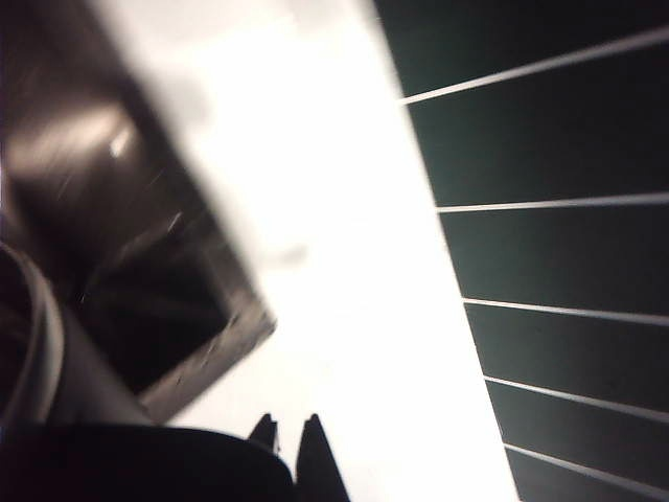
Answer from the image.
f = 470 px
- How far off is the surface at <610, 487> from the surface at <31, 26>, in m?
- Approximately 0.475 m.
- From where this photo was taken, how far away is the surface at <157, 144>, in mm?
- Approximately 241 mm.
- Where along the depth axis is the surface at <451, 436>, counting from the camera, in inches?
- Approximately 17.4 in.
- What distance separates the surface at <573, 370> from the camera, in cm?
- Approximately 33.2 cm.
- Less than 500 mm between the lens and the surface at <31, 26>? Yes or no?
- Yes.
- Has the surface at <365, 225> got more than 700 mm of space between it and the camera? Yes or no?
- No.
